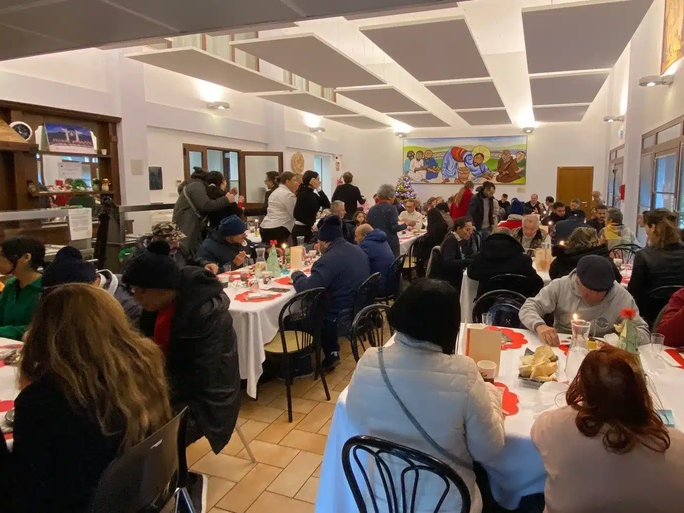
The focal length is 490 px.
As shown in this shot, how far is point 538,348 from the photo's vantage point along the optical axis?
2203 millimetres

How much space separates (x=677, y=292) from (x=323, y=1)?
8.45ft

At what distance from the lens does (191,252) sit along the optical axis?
16.2 ft

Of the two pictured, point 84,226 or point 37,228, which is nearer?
point 37,228

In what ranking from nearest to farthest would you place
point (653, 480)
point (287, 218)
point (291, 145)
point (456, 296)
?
point (653, 480) → point (456, 296) → point (287, 218) → point (291, 145)

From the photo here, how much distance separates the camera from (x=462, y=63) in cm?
643

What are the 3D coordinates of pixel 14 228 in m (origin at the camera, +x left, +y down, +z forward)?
(2.72, -0.23, 4.01)

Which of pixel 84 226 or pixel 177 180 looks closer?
pixel 84 226

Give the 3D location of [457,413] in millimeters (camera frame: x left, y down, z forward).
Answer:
(-338, 459, 1432)

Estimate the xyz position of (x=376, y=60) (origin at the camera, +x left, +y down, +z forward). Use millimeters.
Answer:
(-704, -3993, 9908)

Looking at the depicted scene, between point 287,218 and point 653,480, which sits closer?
point 653,480

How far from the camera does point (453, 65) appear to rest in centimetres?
655

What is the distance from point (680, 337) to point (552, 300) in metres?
0.60

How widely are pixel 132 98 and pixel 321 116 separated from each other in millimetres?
6031

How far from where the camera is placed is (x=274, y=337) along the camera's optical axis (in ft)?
11.7

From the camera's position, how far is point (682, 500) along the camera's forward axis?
1.23m

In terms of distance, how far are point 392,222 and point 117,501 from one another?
535 cm

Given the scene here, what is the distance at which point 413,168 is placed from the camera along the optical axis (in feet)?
48.3

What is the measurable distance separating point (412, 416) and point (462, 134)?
13.7 metres

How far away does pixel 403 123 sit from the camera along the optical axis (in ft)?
45.6

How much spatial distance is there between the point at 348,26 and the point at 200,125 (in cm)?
313

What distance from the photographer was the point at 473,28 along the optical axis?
8.23 metres

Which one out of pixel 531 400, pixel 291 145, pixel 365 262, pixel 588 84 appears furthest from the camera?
pixel 291 145
